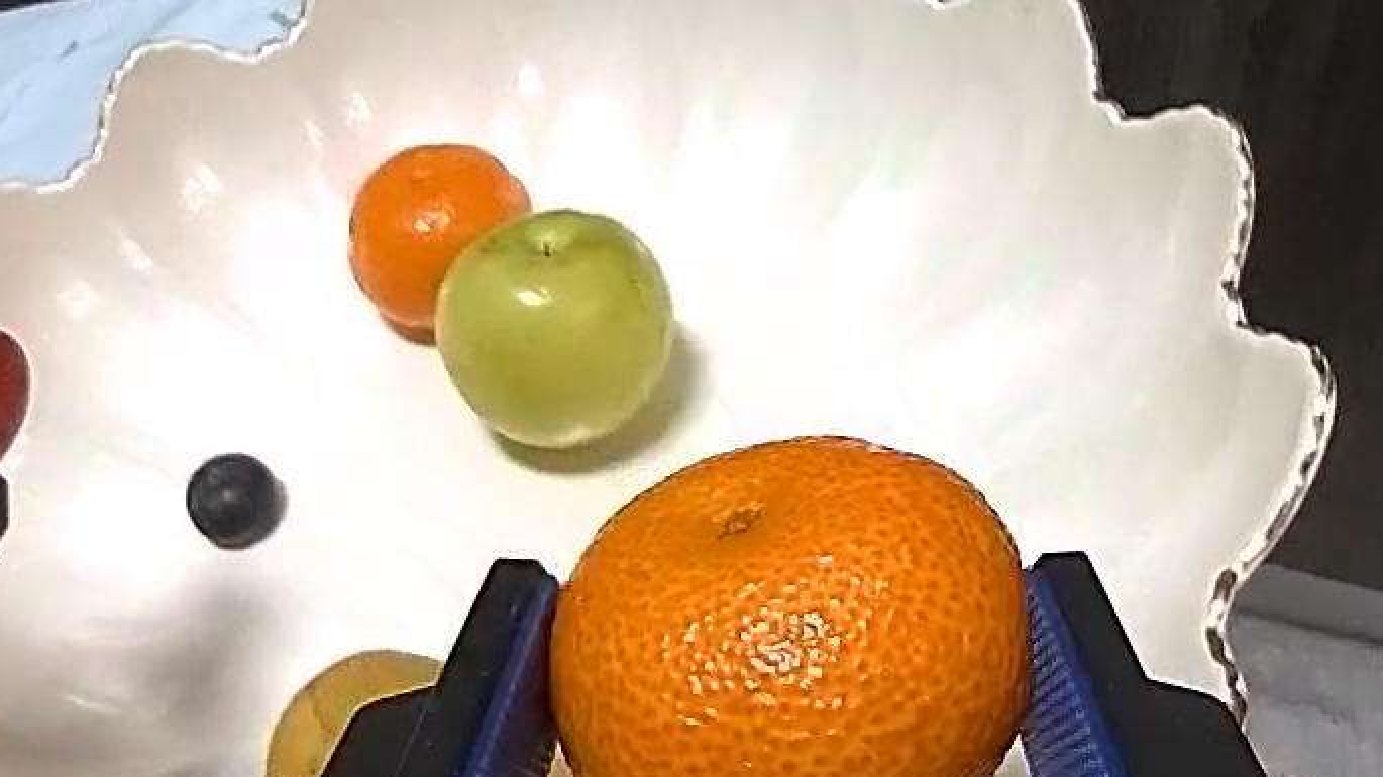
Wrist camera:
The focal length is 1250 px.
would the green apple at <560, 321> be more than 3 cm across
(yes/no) yes
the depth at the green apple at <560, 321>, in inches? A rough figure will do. about 9 in
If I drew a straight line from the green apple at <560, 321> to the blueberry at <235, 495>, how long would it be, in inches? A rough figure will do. about 3 in
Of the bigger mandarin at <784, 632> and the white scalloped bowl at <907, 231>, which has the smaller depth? the bigger mandarin
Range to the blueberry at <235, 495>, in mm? about 241 mm
